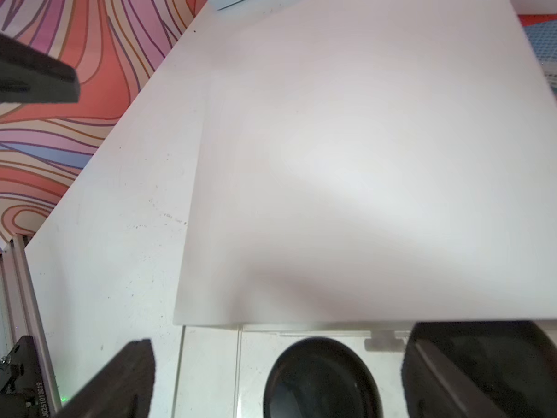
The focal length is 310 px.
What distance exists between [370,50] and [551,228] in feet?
0.32

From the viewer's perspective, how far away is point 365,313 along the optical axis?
4.20 inches

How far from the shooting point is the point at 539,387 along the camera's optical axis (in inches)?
3.91

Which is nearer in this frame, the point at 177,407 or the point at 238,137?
the point at 238,137

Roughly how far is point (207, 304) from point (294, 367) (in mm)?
44

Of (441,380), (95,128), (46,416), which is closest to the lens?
(441,380)

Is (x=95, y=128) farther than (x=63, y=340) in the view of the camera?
Yes

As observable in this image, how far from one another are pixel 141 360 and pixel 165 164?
366 mm

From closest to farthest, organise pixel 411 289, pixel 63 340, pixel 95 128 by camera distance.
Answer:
pixel 411 289 → pixel 63 340 → pixel 95 128

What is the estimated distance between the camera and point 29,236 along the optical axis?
1.894 ft

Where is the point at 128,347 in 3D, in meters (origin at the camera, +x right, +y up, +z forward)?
(-0.043, -0.037, 0.094)

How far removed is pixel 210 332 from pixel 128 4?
1.659ft

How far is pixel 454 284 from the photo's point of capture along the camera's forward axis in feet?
0.32

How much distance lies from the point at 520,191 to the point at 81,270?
19.30 inches

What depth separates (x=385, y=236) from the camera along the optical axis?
11.1 centimetres

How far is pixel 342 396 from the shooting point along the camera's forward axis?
0.11 meters

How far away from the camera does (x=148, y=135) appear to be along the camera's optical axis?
47.1cm

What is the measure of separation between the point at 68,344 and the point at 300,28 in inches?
17.06

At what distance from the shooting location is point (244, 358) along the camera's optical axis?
0.917 ft

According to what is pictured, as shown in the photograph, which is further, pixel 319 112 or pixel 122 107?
pixel 122 107

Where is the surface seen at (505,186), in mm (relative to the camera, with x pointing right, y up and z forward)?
(73, 7, 97)

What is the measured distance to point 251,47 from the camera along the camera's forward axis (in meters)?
0.19

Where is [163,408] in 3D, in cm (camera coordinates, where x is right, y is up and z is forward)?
(-10.6, -17.1, 30.3)
